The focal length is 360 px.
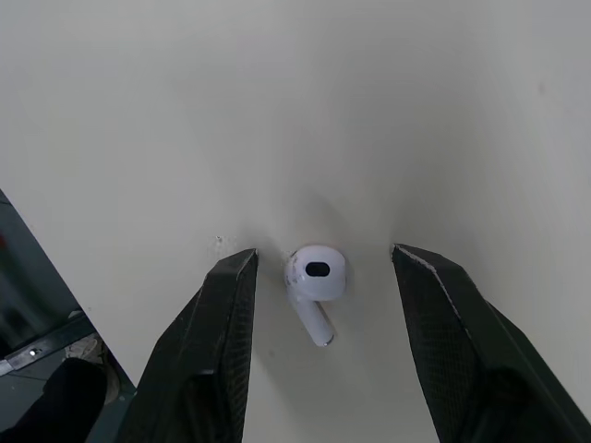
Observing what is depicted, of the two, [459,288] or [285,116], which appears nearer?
[459,288]

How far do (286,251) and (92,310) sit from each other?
65 mm

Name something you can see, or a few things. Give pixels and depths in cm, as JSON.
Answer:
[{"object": "earbud", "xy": [314, 282], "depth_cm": 10.1}]

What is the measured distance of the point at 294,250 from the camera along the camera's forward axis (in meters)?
0.10

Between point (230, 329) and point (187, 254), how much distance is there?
0.04 meters

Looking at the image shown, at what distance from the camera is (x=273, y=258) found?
10.5 cm

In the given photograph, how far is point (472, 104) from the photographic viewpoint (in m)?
0.09

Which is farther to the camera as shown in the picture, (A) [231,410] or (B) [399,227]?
(B) [399,227]

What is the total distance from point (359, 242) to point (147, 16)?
8.1 cm

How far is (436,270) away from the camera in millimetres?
76

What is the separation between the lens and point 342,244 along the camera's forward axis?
0.336 ft

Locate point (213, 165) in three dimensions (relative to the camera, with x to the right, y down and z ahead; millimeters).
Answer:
(-23, -15, 99)

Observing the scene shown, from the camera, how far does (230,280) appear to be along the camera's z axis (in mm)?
77

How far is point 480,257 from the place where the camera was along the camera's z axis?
102 mm

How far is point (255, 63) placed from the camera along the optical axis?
0.09 m

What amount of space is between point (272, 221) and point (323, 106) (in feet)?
0.11

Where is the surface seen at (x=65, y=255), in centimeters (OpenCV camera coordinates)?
(-7.0, 1.0, 10.8)
